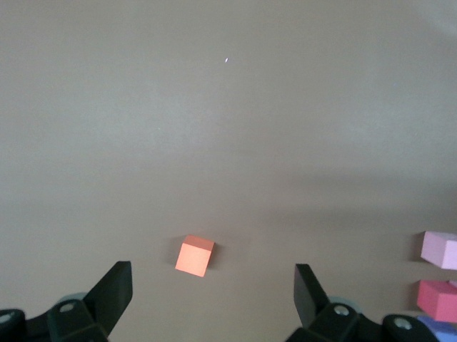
If the pink block at pixel (437,299) is the target, which direction of camera turn would worsen the aim, right or left?
Answer:
left
If the camera had to dodge the small matte pink foam cube at pixel (440,245), which way should it dodge, left or right?
Answer:
left
In a Ken Burns effect going from the pink block at pixel (437,299) to the orange block at pixel (193,261), does the view drift left or right?
Answer:
left
Would the small matte pink foam cube at pixel (440,245) be cut away before the middle if you cropped the photo bit by bit from its right side?
Answer:
yes
